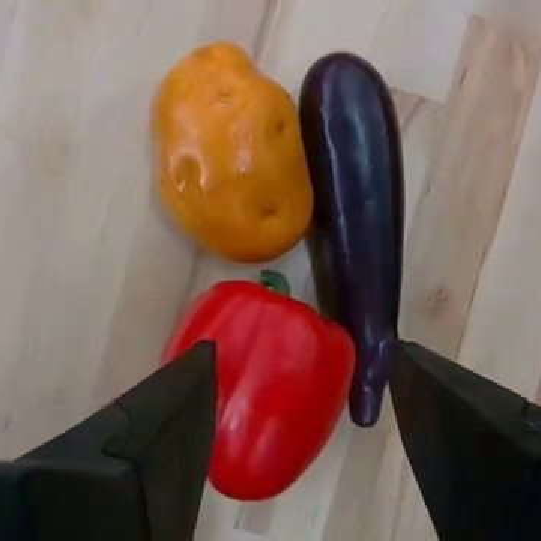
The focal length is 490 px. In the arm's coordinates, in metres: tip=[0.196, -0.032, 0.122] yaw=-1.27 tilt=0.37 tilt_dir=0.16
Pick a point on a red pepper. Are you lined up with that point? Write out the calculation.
Red pepper: pixel (265, 382)
Spot straight below the gripper: (281, 332)
Offset right in the image ≈ -0.006 m
Offset up in the image ≈ -0.017 m
Image right, in the arm's axes = (cos(yaw), sin(yaw)) = (cos(-1.27), sin(-1.27)) = (0.296, -0.955)
Image up, in the arm's axes = (-sin(yaw), cos(yaw)) = (0.955, 0.296)
Move = offset right * image right + offset up * image up = -0.006 * (0.296, -0.955) + (-0.017) * (0.955, 0.296) = (-0.018, 0.001) m
New position = tip + move = (0.196, -0.032) + (-0.018, 0.001) = (0.178, -0.031) m
Distance to move = sqrt((-0.018)^2 + 0.001^2) = 0.018 m
Lined up (within 0.02 m)? 0.018 < 0.02, so yes
